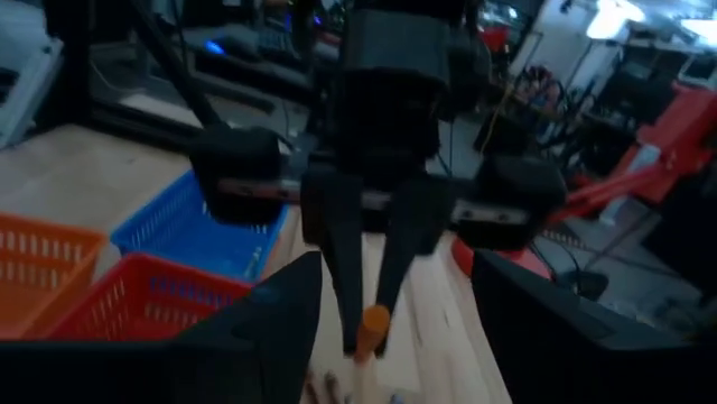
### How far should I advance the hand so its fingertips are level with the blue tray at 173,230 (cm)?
Around 23.1 cm.

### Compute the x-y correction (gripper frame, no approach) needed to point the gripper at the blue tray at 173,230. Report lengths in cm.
Left by 20.0 cm, down by 9.5 cm.

